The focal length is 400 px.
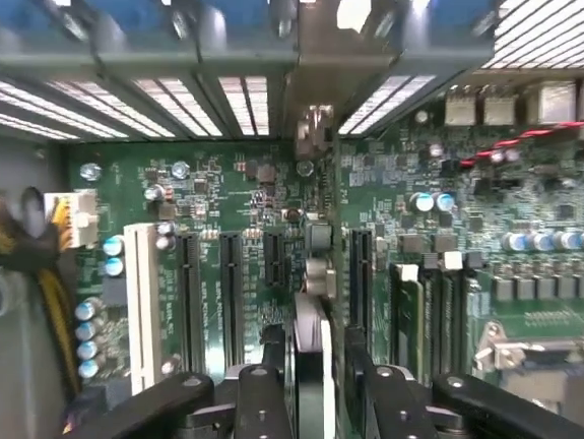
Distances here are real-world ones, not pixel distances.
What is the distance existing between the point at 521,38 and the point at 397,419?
0.392ft

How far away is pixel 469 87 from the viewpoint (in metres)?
0.172

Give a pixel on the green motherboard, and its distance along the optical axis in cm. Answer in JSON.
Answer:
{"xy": [220, 194], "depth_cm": 18.8}

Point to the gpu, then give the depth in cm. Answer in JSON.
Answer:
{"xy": [314, 403], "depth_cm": 11.4}

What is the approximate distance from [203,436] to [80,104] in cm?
9.5

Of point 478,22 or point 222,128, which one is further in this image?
point 222,128

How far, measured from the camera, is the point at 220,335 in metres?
0.190

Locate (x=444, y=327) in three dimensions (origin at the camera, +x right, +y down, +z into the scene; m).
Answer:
(0.074, 0.053, 0.194)

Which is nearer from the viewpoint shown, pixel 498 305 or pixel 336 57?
pixel 336 57

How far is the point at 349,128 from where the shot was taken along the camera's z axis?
0.165 m

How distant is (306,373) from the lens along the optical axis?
4.51 inches

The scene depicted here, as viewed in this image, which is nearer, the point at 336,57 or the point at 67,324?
the point at 336,57

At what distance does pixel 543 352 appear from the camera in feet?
0.642

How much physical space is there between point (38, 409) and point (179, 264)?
8.3 centimetres

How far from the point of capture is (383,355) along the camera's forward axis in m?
0.194

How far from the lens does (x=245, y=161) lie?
0.188 metres

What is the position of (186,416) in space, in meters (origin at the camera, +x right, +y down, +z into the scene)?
(-0.024, 0.045, 0.091)

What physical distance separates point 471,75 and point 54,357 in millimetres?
217

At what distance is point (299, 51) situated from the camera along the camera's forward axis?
8.3 centimetres
